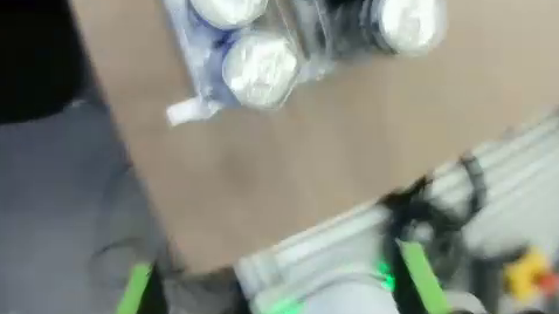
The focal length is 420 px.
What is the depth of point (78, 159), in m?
1.243
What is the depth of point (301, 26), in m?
0.403
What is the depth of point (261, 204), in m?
0.422
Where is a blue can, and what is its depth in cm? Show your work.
Location: (255, 65)
Edges: (249, 106), (258, 31)
Size in pixels = sqrt((258 - 249)**2 + (106 - 31)**2) = 76 px
Real size ~ 4.7 cm
Depth = focal length * real size / size in pixels = 420 * 4.7 / 76 = 26.0 cm
